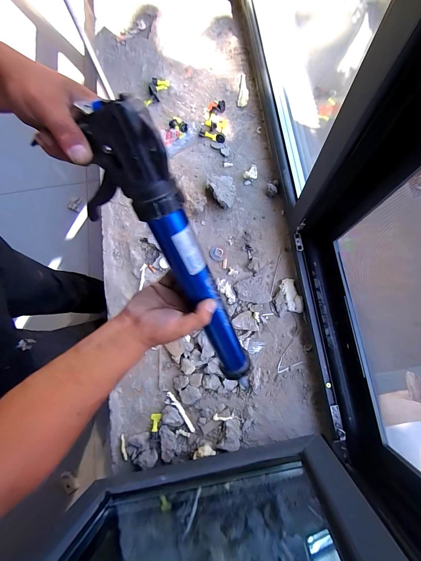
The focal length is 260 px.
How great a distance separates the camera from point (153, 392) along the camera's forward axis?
0.748 metres

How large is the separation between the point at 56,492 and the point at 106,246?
1054mm

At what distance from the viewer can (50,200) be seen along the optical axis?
4.694ft

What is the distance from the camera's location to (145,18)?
3.300 feet

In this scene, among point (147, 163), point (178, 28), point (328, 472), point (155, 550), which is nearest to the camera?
point (147, 163)

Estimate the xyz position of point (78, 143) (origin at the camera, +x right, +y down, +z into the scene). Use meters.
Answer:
(-0.140, -0.149, 0.284)

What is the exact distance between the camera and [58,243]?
144.1 centimetres

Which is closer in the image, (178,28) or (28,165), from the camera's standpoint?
(178,28)

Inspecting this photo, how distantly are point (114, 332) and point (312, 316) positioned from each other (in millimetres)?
508

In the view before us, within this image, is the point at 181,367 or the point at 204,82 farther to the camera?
the point at 204,82

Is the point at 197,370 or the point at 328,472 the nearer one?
the point at 328,472

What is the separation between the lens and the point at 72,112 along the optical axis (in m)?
0.288

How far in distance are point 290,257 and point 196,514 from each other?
0.692 meters

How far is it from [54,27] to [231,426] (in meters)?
2.787

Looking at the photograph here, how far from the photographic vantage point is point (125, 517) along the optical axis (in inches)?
27.90

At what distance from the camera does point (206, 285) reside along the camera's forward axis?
0.389 meters

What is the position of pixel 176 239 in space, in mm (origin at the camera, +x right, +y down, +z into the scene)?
(-41, -54, 333)

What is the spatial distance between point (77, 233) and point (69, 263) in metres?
0.168

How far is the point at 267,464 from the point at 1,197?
5.428ft

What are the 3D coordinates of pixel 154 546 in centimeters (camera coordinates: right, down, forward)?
(-12.7, 62.8, 68.6)

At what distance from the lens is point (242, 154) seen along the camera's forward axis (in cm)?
83.5

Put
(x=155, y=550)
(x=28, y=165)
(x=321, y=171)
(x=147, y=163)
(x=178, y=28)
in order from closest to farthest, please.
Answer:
1. (x=147, y=163)
2. (x=321, y=171)
3. (x=155, y=550)
4. (x=178, y=28)
5. (x=28, y=165)

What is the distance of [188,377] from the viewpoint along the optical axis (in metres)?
0.722
